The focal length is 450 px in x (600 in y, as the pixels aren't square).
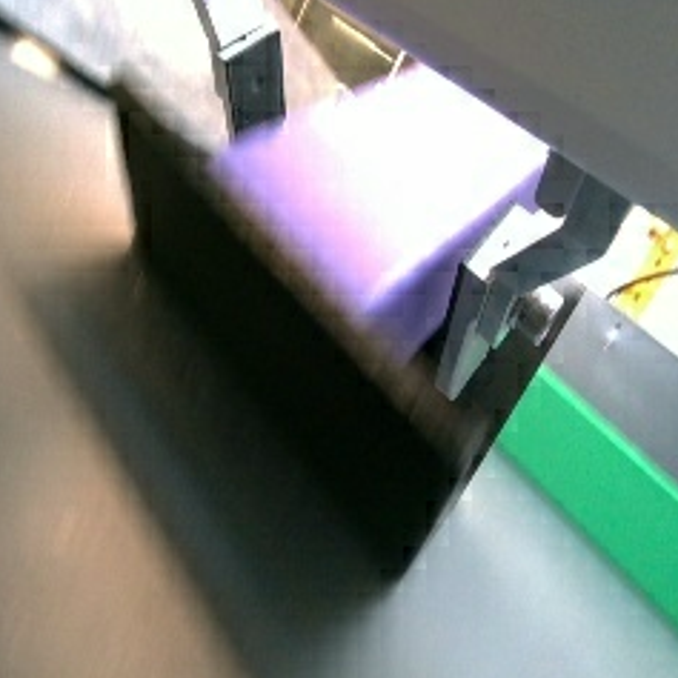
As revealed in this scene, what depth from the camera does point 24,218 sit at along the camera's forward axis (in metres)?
0.12

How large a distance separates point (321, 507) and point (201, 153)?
0.07m

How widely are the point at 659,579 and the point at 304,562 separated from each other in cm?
27.0

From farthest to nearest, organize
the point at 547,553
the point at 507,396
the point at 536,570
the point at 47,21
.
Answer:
the point at 47,21, the point at 547,553, the point at 536,570, the point at 507,396

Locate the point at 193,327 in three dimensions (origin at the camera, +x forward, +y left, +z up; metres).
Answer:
(0.138, 0.045, 0.003)

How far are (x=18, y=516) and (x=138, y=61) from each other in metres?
0.32

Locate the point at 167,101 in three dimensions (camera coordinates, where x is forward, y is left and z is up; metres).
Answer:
(0.337, 0.132, 0.137)

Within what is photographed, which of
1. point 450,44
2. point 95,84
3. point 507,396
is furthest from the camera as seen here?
point 95,84

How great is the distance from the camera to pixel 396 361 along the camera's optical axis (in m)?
0.09

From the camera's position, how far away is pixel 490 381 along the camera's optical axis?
0.17 meters

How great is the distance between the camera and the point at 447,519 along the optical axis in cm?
16.6

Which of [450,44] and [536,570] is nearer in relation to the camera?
[450,44]

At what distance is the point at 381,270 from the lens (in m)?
0.11

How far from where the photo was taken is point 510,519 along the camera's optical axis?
0.22 metres

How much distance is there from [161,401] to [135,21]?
303 millimetres

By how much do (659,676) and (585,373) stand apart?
1.280 feet

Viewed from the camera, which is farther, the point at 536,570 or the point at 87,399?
the point at 536,570

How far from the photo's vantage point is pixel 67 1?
270 mm

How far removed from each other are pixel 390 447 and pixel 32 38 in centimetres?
28.1

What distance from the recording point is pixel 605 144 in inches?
2.55

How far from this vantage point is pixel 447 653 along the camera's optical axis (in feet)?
0.35

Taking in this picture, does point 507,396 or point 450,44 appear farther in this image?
point 507,396

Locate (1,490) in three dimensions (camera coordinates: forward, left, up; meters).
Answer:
(0.064, 0.050, -0.017)
